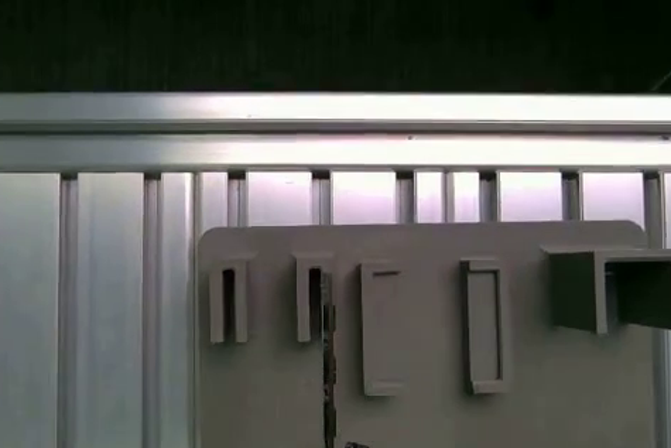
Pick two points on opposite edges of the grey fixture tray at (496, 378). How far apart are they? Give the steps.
Actual span ~ 20.9 cm
Edge pixels: (198, 398), (653, 398)
Apparent span = 653 - 198 = 455 px
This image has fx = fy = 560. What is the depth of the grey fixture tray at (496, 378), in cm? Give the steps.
Depth = focal length * actual span / apparent span = 560 * 20.9 / 455 = 25.7 cm
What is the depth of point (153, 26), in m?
1.083
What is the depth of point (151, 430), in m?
0.258
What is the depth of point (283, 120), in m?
0.263
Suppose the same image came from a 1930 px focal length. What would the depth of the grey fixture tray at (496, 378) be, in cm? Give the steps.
Depth = focal length * actual span / apparent span = 1930 * 20.9 / 455 = 88.7 cm
